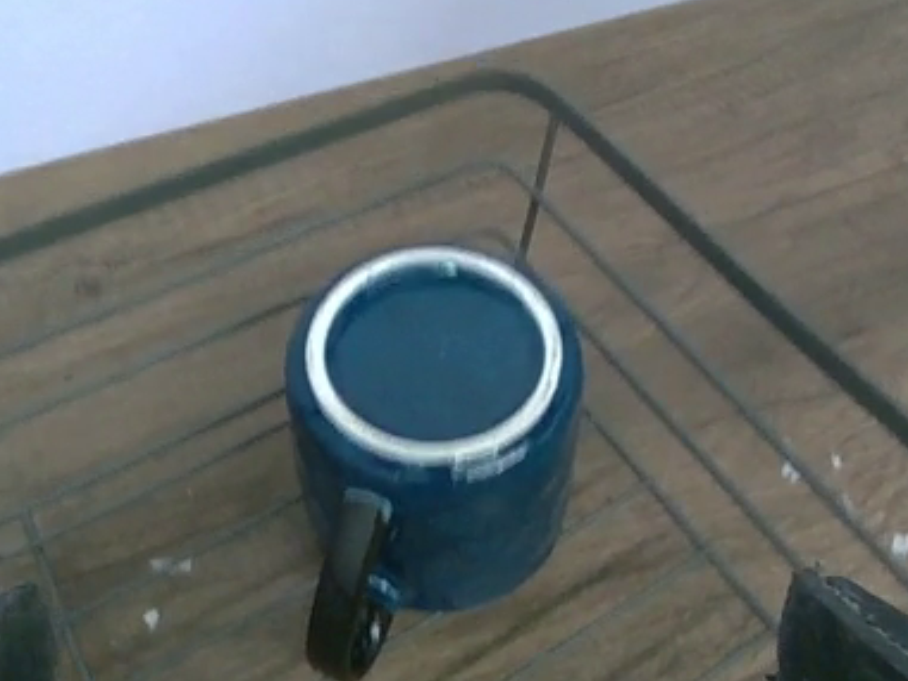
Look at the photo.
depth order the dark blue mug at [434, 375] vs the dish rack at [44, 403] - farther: The dish rack.
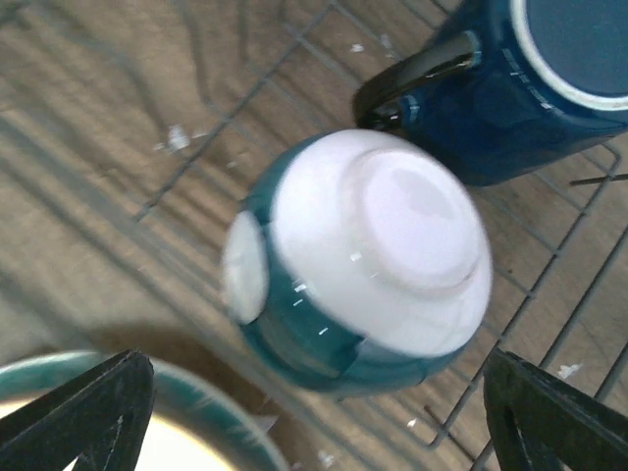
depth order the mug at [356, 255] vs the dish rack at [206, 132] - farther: The dish rack.
